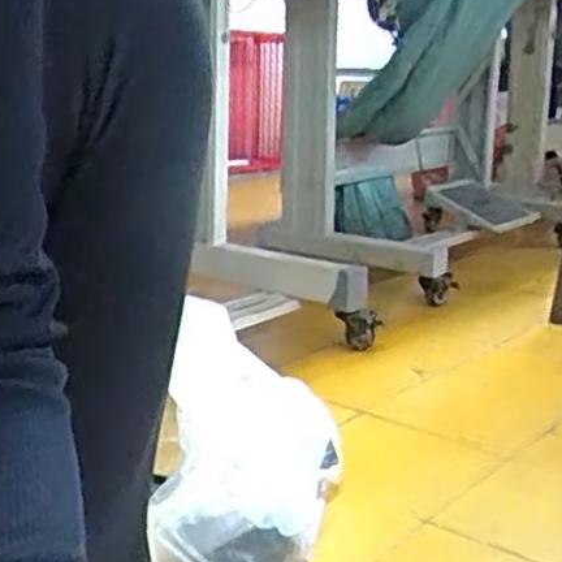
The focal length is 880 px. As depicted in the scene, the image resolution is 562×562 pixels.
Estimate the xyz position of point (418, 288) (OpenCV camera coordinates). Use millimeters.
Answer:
(241, 12, 1574)

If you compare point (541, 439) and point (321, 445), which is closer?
point (321, 445)

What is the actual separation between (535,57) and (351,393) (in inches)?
49.68

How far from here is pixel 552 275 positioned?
60.38 inches

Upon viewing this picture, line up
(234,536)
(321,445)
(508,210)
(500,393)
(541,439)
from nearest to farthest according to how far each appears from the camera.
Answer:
(234,536) < (321,445) < (541,439) < (500,393) < (508,210)

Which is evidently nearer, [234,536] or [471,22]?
[234,536]

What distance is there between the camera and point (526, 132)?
2169 millimetres

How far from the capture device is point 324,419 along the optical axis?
3.029 feet

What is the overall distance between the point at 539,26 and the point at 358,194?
0.71m

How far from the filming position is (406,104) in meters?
1.70

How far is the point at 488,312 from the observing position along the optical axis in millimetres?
1480

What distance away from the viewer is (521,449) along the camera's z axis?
1.13 m

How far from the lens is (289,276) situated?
1.40 meters

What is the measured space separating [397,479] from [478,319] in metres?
0.54

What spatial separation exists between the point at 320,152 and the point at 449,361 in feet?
1.53

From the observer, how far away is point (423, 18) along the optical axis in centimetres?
162.3

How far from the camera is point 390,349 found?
1316mm

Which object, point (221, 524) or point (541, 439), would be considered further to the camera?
point (541, 439)

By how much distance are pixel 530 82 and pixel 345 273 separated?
44.05 inches

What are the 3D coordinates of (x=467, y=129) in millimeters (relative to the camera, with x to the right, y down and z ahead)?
(443, -361, 2114)

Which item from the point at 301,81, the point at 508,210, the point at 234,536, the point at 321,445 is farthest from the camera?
the point at 508,210

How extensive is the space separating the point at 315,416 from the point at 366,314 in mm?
428

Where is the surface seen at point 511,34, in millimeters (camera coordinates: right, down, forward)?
(595, -637, 2291)
